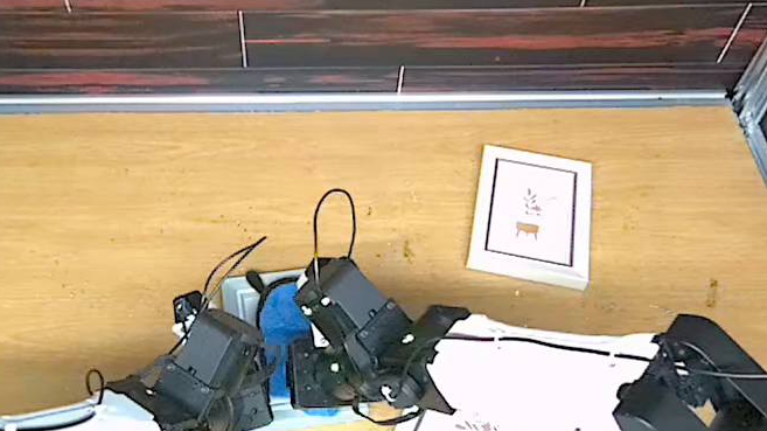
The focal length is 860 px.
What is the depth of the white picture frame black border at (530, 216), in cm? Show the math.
Physical size ≈ 14.7 cm
Endpoints: (471, 209), (590, 222)
Size in the image = √((590 - 471)² + (222 - 209)²) = 120 px
Depth = focal length × physical size / size in the image = 860 × 14.7 / 120 = 105.3 cm
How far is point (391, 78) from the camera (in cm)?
124.9
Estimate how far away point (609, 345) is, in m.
0.565
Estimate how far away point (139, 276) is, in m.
1.048
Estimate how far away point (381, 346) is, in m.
0.732
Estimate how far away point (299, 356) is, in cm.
83.0
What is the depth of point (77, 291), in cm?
103.8
